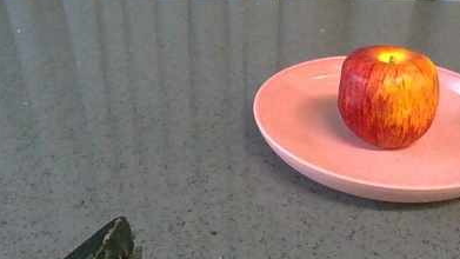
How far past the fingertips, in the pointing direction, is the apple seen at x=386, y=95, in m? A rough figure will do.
Roughly 0.18 m.
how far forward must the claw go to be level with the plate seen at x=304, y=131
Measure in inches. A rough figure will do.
9 in ahead.
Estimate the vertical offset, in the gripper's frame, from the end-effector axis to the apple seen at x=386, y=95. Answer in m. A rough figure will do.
The gripper should go 0.06 m down.
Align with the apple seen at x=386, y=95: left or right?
Right for the apple seen at x=386, y=95.
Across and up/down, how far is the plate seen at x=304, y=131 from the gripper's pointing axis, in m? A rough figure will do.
Go 0.01 m right and 0.11 m down.
